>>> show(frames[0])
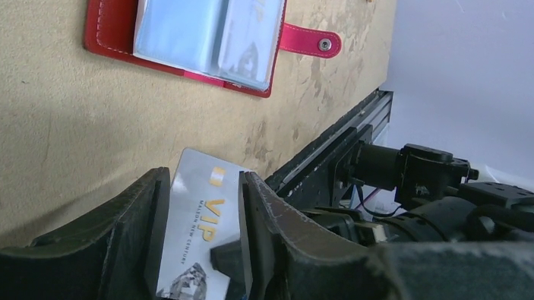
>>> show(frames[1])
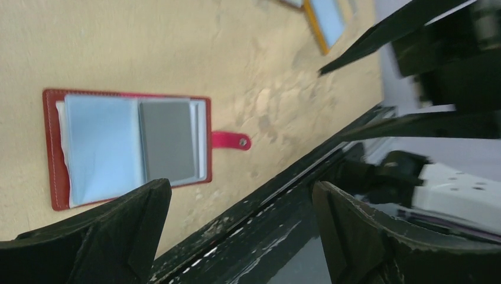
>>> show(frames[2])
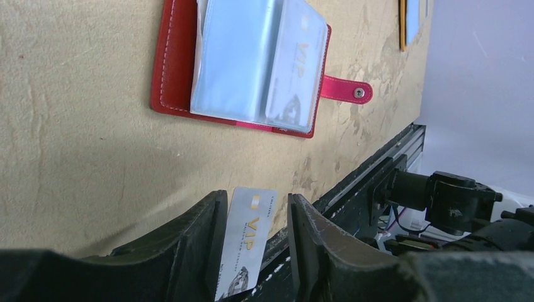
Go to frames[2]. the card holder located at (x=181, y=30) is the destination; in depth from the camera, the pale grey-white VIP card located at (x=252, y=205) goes closer
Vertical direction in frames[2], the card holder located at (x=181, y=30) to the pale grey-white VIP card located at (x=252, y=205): down.
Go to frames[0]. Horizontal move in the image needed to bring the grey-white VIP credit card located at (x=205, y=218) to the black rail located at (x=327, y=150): right.
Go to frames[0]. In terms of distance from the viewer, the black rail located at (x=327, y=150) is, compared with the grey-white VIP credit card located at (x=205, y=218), farther.
